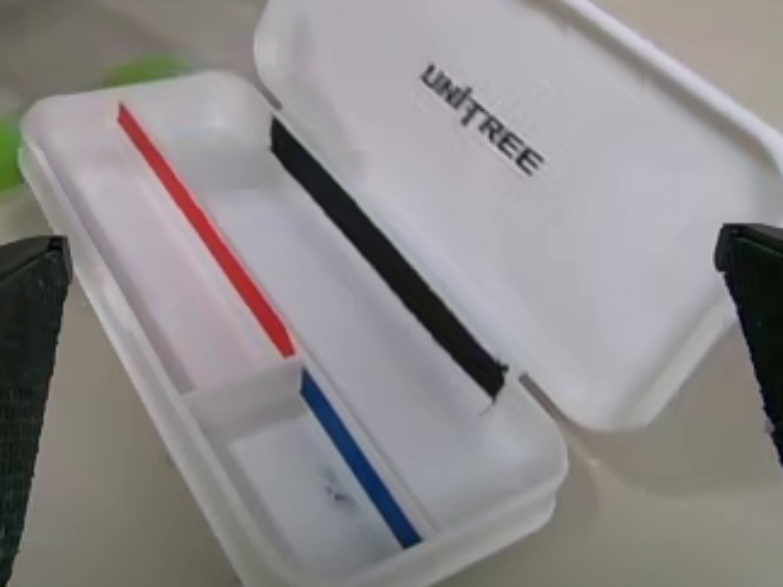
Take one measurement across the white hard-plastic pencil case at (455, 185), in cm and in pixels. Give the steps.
Real size ~ 14.8 cm
Edge pixels: (153, 419), (644, 40)
Size in pixels = sqrt((644 - 153)**2 + (419 - 40)**2) = 620 px
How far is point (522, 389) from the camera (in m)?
0.247
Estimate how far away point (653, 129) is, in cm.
21.6
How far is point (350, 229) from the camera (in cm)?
29.1
